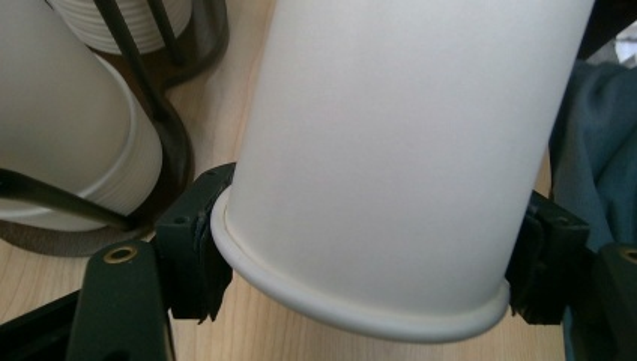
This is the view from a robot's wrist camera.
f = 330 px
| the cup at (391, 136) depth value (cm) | 5.2 |
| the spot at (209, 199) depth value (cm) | 8.0 |
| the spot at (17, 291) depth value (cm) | 16.4 |
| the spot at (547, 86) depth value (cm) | 5.7 |
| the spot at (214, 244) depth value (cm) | 7.5 |
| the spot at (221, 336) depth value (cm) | 17.7 |
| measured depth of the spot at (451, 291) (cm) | 5.9 |
